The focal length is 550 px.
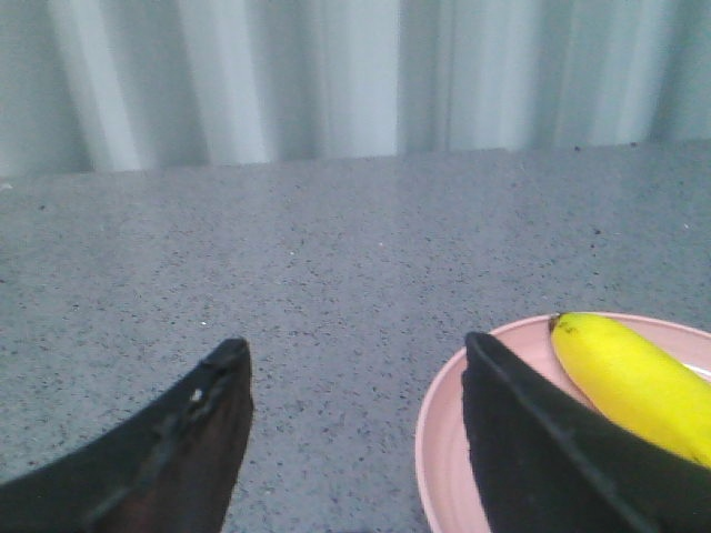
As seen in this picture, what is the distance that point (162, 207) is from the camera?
21.10 inches

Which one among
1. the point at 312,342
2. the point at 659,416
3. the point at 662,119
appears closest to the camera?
the point at 659,416

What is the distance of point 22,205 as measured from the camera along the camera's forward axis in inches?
21.42

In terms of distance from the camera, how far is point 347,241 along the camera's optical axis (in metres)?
0.471

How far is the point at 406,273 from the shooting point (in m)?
0.425

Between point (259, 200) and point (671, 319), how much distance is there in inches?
14.46

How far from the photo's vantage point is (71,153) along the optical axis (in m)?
0.624

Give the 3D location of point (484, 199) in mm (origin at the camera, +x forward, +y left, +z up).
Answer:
(536, -126, 44)

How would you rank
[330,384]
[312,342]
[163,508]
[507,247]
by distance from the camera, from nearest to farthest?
1. [163,508]
2. [330,384]
3. [312,342]
4. [507,247]

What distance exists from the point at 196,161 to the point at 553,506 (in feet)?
2.024

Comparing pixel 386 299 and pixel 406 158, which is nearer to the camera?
pixel 386 299

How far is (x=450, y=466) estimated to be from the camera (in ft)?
0.860

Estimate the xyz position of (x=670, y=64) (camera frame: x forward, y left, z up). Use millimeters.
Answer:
(596, -338, 193)

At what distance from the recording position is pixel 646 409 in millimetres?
252

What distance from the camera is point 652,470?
0.064 m

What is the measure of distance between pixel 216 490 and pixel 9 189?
60.8 centimetres

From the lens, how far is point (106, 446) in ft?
0.230

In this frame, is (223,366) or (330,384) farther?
(330,384)

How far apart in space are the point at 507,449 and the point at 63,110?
639 mm

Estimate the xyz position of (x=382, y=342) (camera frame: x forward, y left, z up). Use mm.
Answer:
(354, -17, -63)

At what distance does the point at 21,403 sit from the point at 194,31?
1.300 feet

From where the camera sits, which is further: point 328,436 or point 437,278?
point 437,278

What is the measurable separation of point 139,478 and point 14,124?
0.666 meters
